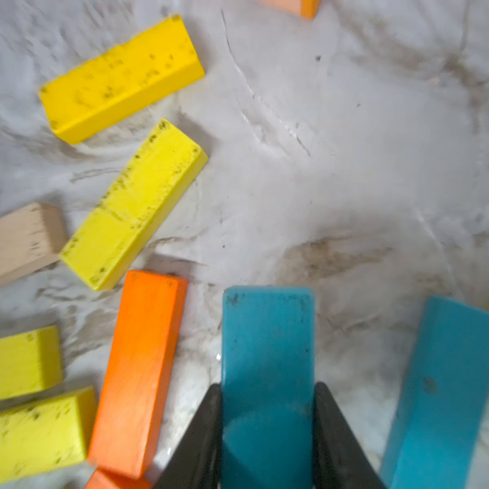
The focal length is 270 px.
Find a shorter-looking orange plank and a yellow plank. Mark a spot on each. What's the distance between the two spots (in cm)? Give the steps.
Shorter-looking orange plank: at (123, 445), depth ≈ 13.3 cm
Yellow plank: at (99, 253), depth ≈ 14.3 cm
Offset in the image plane ≈ 8.8 cm
Depth offset = 14.3 - 13.3 = 1.0 cm
Straight-line distance = √(offset in the image plane² + depth offset²) = √(8.8² + 1.0²) = 8.9 cm
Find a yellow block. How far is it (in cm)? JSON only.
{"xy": [14, 365], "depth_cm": 14.0}
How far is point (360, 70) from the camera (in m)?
0.153
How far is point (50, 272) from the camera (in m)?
0.159
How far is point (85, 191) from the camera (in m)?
0.162
